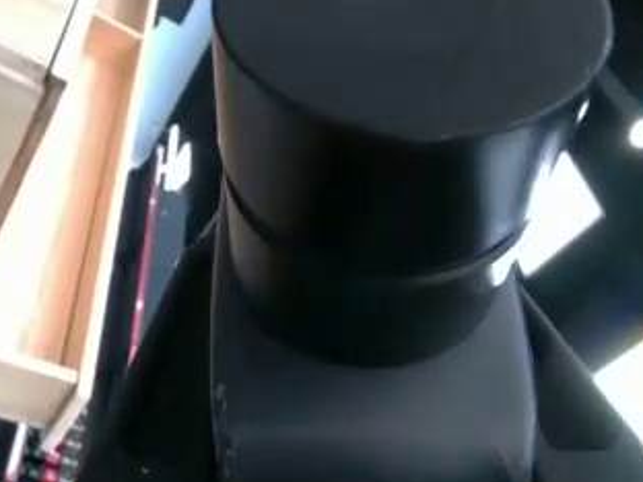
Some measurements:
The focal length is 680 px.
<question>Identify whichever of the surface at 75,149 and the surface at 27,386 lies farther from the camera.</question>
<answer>The surface at 75,149</answer>
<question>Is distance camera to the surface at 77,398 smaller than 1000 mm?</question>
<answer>Yep</answer>
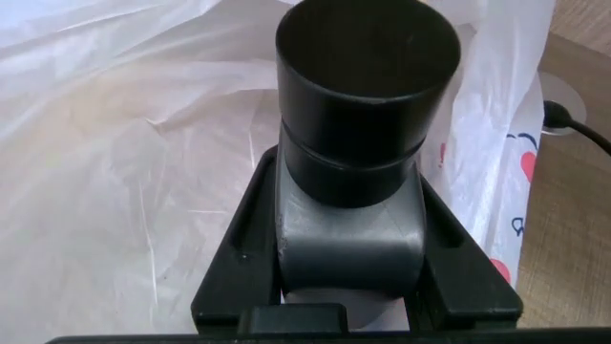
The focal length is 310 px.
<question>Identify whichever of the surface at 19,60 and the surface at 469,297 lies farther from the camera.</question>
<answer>The surface at 19,60</answer>
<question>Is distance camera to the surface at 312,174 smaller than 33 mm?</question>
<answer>Nope</answer>
